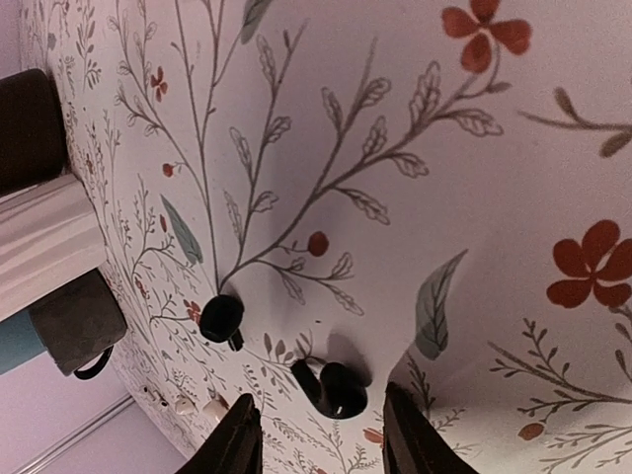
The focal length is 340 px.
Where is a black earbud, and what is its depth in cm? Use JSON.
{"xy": [222, 313], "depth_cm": 11.7}
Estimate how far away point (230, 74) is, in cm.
8.0
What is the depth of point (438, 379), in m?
0.080
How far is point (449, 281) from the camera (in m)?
0.067
